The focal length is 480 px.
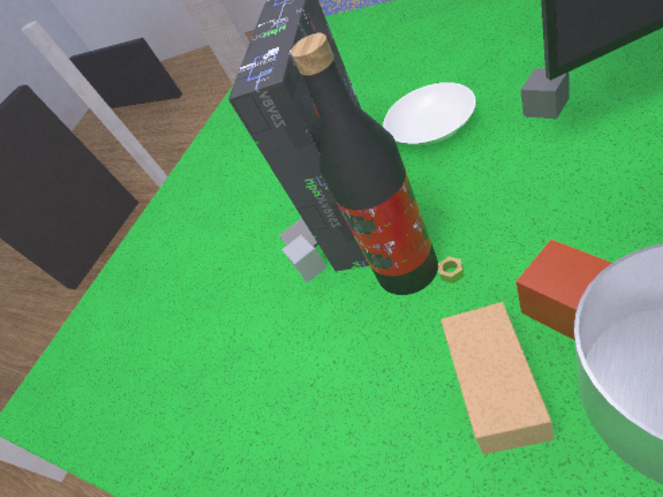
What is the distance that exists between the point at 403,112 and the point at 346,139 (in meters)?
0.380

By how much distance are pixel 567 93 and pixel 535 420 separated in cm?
46.5

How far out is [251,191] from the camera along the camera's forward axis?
81.7cm

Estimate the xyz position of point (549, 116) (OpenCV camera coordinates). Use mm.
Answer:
(289, -176, 661)

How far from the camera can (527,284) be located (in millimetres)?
456

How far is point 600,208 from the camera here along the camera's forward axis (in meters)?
0.547

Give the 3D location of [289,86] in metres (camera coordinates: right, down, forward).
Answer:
(-0.038, -0.144, 0.435)

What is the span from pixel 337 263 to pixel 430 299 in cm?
13.0

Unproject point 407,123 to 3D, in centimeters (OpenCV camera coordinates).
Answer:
(11.7, -19.5, 76.3)

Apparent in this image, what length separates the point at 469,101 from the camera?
0.714 m

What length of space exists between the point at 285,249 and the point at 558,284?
1.069ft

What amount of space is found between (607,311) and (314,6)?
1.421 ft

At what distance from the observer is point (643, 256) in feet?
1.310

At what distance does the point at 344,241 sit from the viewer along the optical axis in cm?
58.4

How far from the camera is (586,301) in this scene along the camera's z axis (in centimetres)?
39.3

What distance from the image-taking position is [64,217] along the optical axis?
2.254 meters

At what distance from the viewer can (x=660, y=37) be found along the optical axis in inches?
26.81
